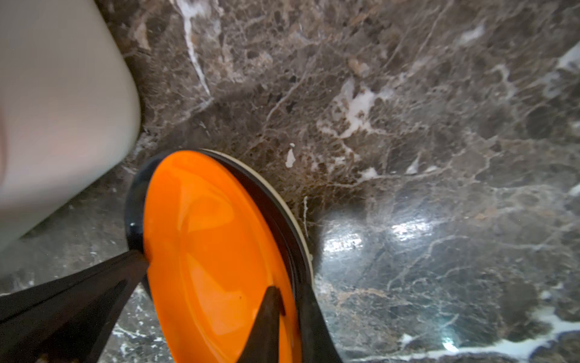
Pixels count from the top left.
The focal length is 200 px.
**Question:** What's the z-distance of the spot at x=122, y=294 from the camera?
a. 15 centimeters
b. 7 centimeters
**Answer:** a

**Question:** Give me the depth of the spot at x=430, y=316.
a. 18 centimeters
b. 26 centimeters
c. 9 centimeters
d. 13 centimeters
**Answer:** d

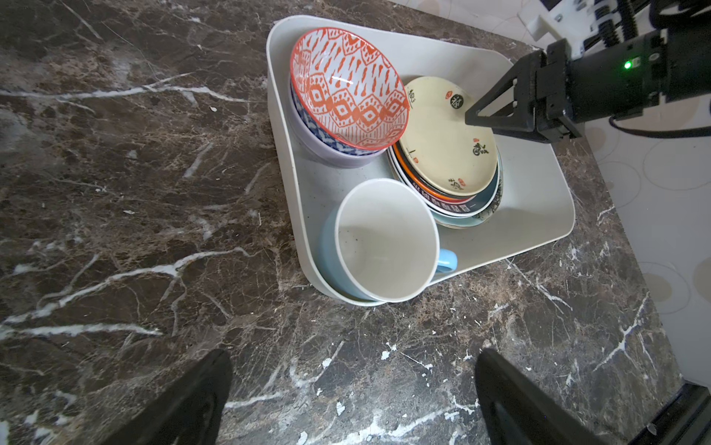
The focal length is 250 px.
**Question:** What's the z-distance of the spot at x=183, y=43 from the camera?
a. 26 centimeters
b. 56 centimeters
c. 13 centimeters
**Answer:** a

**Question:** Give me the depth of the spot at x=331, y=180.
a. 13 centimeters
b. 29 centimeters
**Answer:** b

